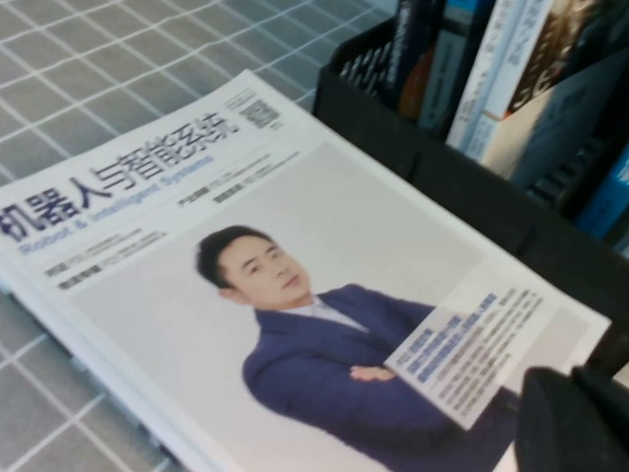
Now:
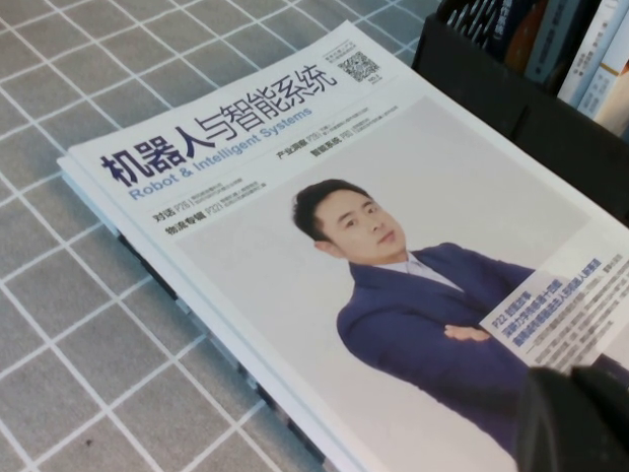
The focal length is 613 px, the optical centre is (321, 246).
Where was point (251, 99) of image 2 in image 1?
[150, 148]
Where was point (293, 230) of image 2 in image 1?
[196, 279]
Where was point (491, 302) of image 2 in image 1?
[395, 341]
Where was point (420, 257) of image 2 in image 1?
[325, 299]
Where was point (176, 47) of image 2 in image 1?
[74, 95]
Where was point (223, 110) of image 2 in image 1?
[121, 159]
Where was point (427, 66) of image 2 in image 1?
[326, 112]
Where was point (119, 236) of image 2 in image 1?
[8, 293]
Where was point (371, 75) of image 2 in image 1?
[273, 122]
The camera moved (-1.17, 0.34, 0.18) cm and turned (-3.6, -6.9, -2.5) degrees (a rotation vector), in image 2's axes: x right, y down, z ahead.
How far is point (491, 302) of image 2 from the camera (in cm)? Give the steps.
In image 1: (395, 341)
Lens distortion: small
Corrected for the turn = (395, 341) rotated by (3.6, 6.9, 2.5) degrees = (467, 308)
Shift in x = 467 - 491 = -24 px
Pixels from centre = 467 - 321 = 146 px
Depth = (focal length * move right - pixels from centre * move ahead) / shift = (613 * (-1.17) - 146 * 0.18) / (-24) = (-717.21 - 26.28) / (-24) = -743.49 / (-24) = 31.0 cm
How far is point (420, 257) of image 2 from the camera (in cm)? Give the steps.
In image 1: (325, 299)
Lens distortion: small
Corrected for the turn = (325, 299) rotated by (3.6, 6.9, 2.5) degrees = (398, 262)
Shift in x = 398 - 420 = -22 px
Pixels from centre = 398 - 321 = 77 px
Depth = (focal length * move right - pixels from centre * move ahead) / shift = (613 * (-1.17) - 77 * 0.18) / (-22) = (-717.21 - 13.86) / (-22) = -731.07 / (-22) = 33.2 cm
